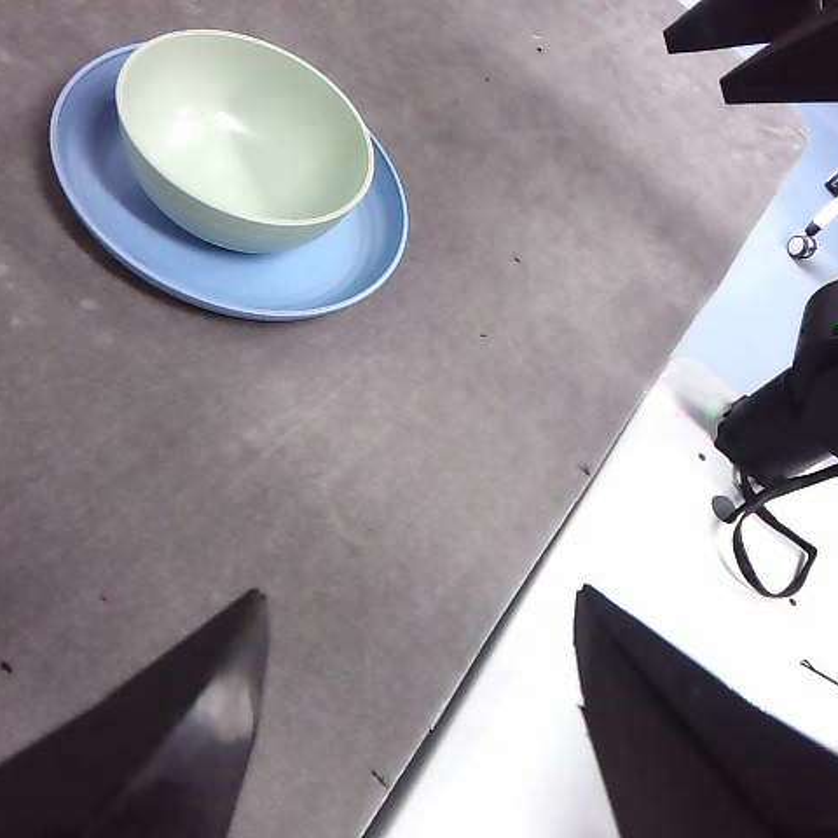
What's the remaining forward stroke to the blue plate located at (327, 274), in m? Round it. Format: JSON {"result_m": 0.36}
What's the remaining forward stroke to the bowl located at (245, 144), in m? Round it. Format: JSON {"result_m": 0.41}
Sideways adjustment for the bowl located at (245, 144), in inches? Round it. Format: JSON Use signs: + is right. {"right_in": -4}
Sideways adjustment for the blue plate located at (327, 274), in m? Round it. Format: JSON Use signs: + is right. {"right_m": -0.06}
